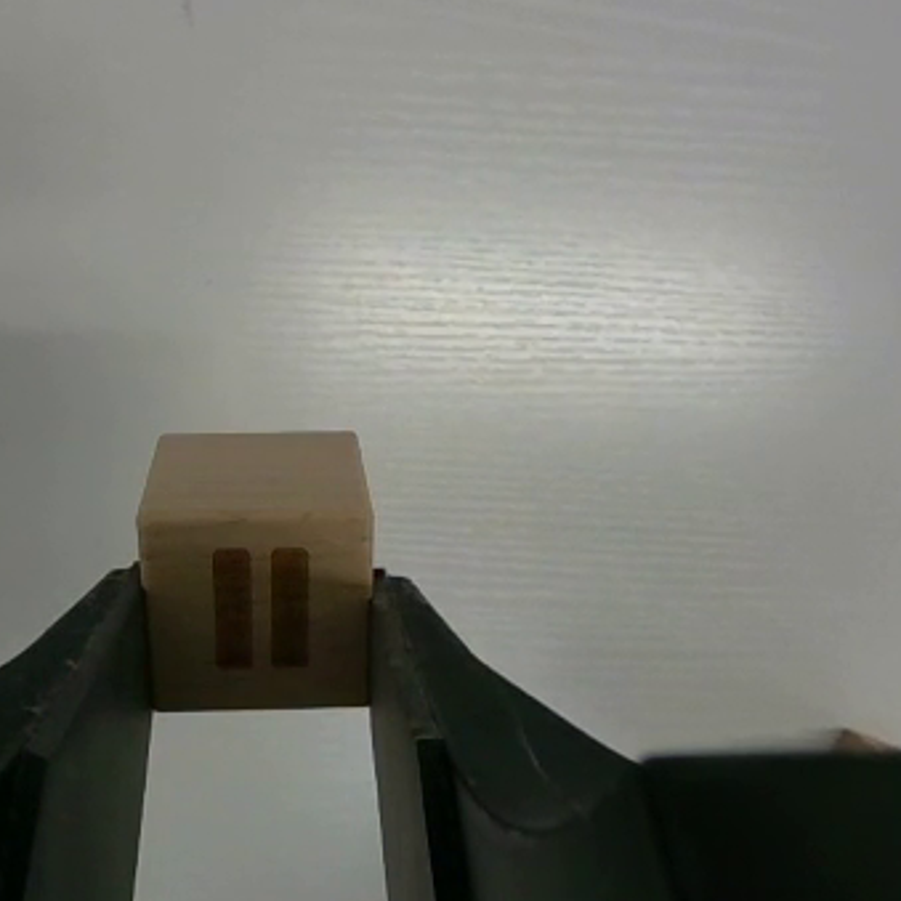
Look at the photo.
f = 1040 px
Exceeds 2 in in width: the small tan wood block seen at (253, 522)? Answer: No
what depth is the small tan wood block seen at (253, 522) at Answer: About 13.4 cm
